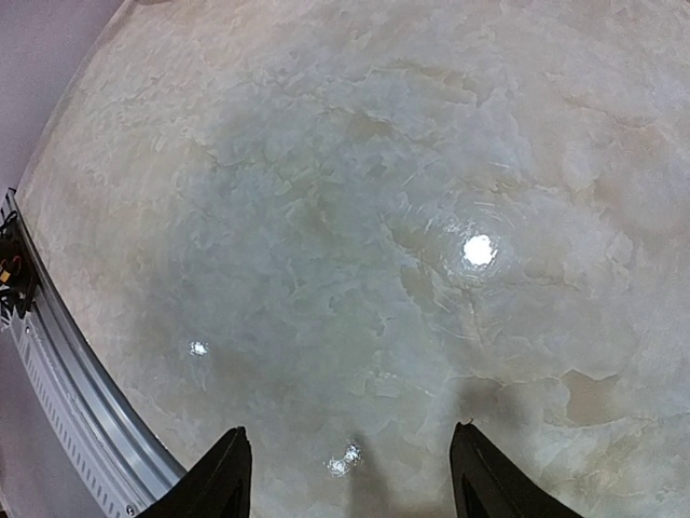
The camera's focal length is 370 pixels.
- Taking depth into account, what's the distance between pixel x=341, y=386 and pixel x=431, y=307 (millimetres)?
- 66 mm or so.
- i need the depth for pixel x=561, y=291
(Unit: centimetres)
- Somewhere near 16.4 cm.
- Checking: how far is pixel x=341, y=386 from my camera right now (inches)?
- Pixel x=341, y=386 sits about 7.7 in away.
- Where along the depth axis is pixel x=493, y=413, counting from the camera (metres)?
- Estimated at 0.164 m.
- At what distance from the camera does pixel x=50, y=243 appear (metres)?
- 0.355 m or so.
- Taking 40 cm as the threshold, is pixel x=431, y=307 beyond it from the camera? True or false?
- false
